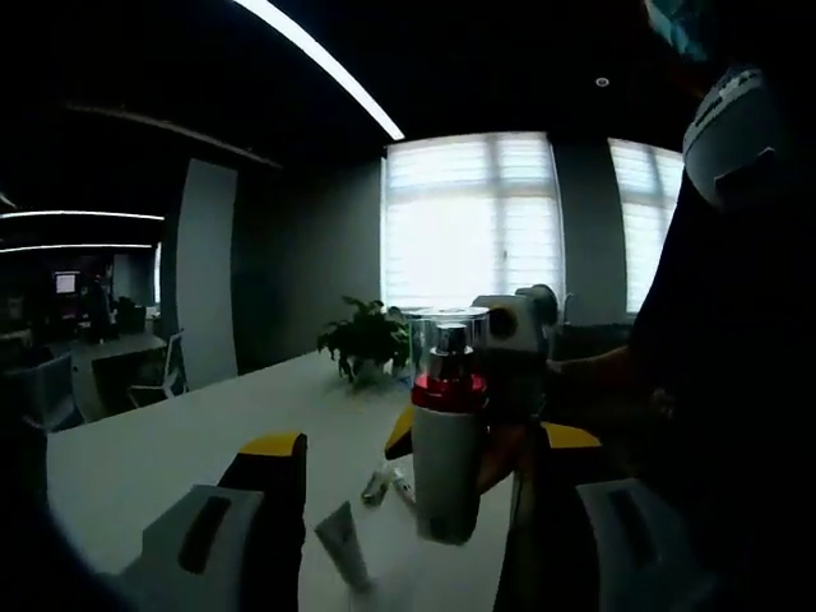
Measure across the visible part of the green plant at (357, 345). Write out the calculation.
Real size ≈ 29.7 cm
Opposite edges: (338, 367), (386, 316)
Size in pixels = √((386 − 338)² + (367 − 316)²) = 70 px
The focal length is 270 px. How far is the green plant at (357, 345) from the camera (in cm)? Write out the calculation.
Distance = focal length × real size ÷ size in pixels = 270 × 29.7 ÷ 70 = 114.6 cm
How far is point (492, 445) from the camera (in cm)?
12.7
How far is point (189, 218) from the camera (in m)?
2.034
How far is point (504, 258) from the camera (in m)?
2.417
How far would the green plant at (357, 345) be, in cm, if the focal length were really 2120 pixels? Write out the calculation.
Distance = focal length × real size ÷ size in pixels = 2120 × 29.7 ÷ 70 = 899.5 cm
